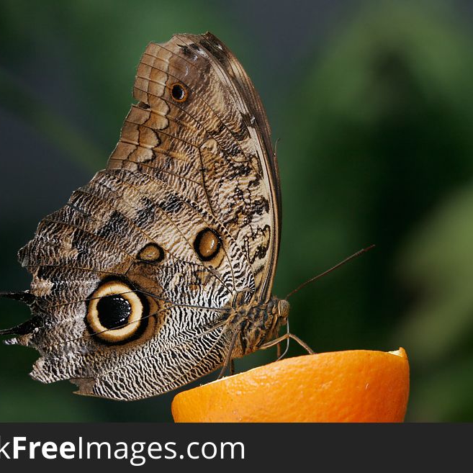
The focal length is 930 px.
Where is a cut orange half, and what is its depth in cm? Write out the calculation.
Pixel: (305, 389)
Edges: (171, 404), (407, 381)
Span in the image = sqrt((407 - 171)**2 + (404 - 381)**2) = 237 px
Physical span ~ 6.7 cm
Distance = focal length * physical span / span in the image = 930 * 6.7 / 237 = 26.3 cm
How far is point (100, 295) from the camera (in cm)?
35.7
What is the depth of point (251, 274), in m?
0.35
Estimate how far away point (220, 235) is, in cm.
35.3
